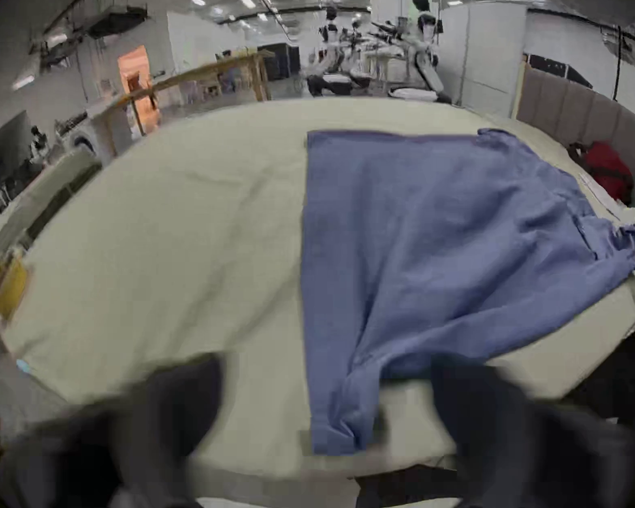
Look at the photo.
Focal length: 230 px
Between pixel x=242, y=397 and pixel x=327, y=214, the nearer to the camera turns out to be pixel x=242, y=397.
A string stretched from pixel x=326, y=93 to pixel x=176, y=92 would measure 476.3 centimetres.
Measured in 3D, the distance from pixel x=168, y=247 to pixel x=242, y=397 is 20.6 centimetres.
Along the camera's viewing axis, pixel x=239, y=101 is 402.7 centimetres out.
